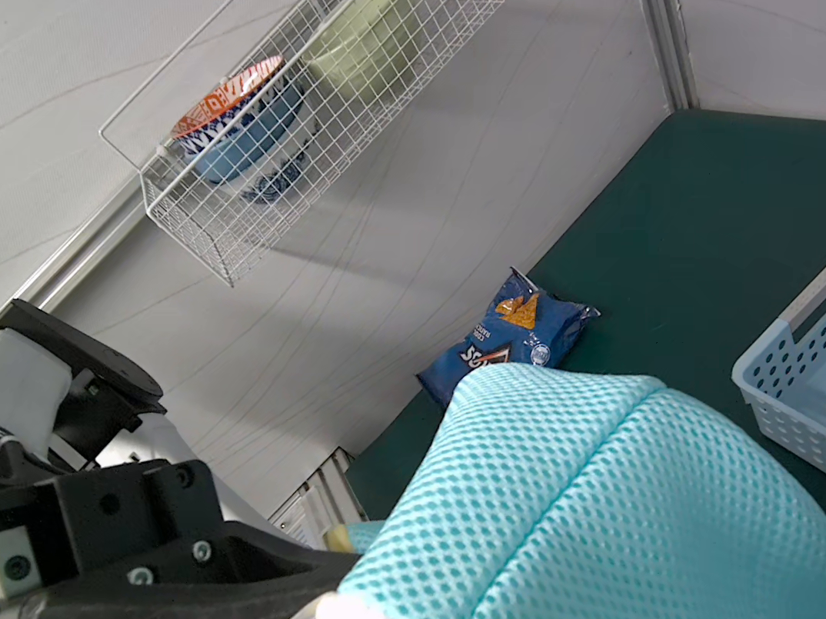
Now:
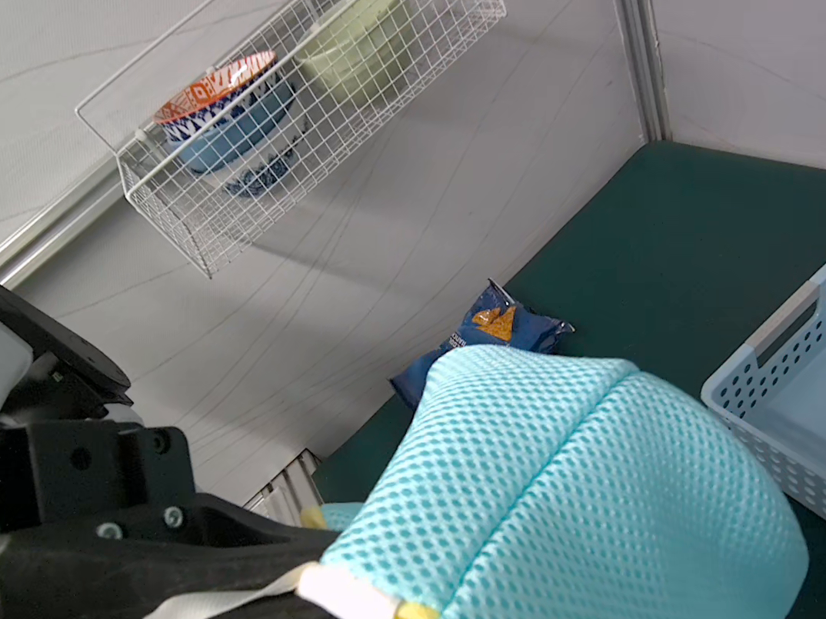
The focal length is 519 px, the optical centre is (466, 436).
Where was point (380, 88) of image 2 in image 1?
[387, 83]
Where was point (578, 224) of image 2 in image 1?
[603, 204]
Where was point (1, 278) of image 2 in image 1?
[43, 299]
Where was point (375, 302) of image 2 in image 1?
[398, 298]
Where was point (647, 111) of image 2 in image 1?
[672, 79]
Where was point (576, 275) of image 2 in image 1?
[601, 257]
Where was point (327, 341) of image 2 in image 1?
[352, 340]
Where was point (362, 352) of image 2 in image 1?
[388, 349]
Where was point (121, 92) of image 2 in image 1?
[141, 110]
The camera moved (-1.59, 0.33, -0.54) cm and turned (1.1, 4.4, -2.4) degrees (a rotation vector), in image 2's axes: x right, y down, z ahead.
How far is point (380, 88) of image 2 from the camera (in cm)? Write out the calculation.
Same point in image 1: (387, 83)
Lens distortion: small, but non-square pixels can throw off triangulation
Depth by eye ≈ 53.0 cm
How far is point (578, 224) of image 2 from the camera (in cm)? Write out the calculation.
Same point in image 1: (603, 204)
Lens distortion: small, but non-square pixels can throw off triangulation
Depth by eye ≈ 82.8 cm
